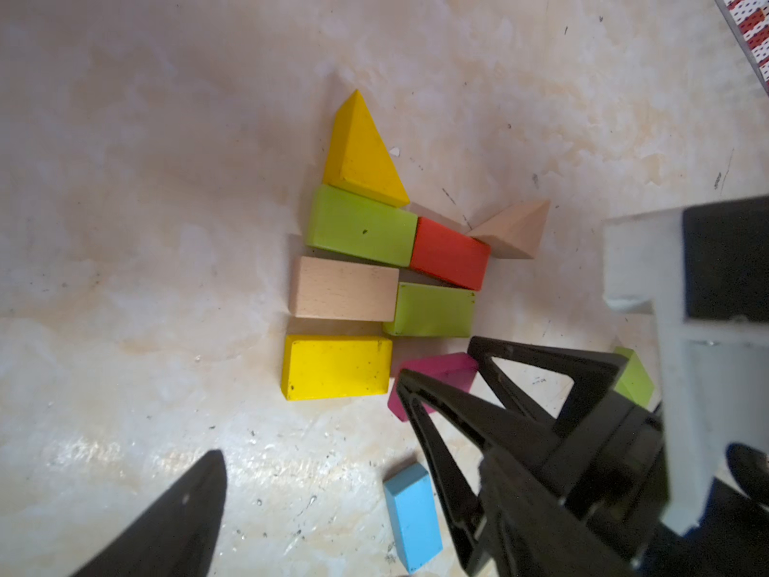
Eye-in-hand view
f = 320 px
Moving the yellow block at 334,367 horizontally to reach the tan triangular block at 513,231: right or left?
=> Right
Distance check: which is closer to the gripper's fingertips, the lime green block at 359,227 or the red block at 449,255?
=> The lime green block
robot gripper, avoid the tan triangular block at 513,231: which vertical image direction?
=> Down
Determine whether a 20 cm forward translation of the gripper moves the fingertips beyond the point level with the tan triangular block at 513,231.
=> Yes
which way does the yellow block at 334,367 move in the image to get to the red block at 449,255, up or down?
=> Up
